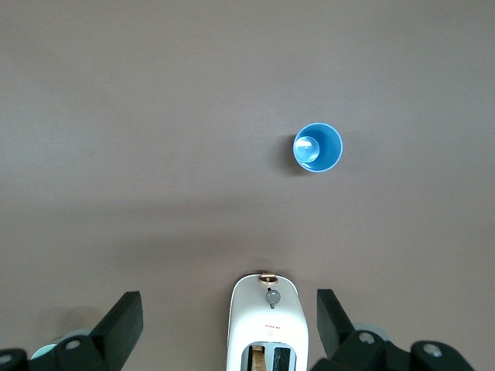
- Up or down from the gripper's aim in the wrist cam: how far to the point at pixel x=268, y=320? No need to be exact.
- 187 millimeters down
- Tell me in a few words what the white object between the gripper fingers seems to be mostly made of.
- Smooth, glossy plastic
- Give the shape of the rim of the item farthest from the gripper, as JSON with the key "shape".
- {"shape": "round"}
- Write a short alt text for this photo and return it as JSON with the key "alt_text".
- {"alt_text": "A blue cup and a rounded white object on a plain grey surface, with black gripper fingers at the bottom edge."}
